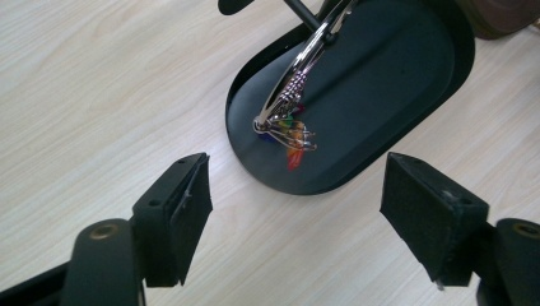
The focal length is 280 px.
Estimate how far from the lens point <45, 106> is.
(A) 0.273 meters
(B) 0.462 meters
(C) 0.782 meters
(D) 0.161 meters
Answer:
A
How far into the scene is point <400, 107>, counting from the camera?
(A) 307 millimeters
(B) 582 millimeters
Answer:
A
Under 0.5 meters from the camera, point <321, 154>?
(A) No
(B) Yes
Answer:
B
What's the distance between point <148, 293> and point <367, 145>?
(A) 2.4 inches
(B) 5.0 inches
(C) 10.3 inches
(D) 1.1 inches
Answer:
C
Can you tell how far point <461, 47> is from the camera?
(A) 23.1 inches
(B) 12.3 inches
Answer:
B
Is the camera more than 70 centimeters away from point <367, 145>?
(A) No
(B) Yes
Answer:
A
